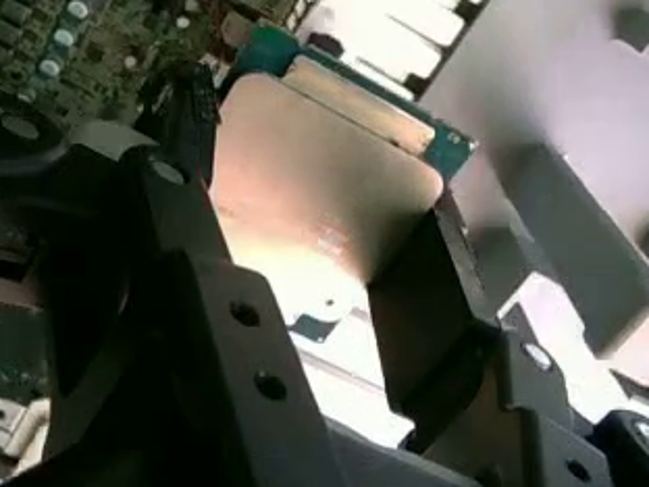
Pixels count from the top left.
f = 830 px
When pixel (429, 429) and the cpu located at (319, 186) are compared by camera distance, the farther is the cpu located at (319, 186).
Judging by eye, pixel (59, 80) is 352 mm from the camera.
Of pixel (548, 144) and pixel (371, 273), the shallower in depth is pixel (371, 273).
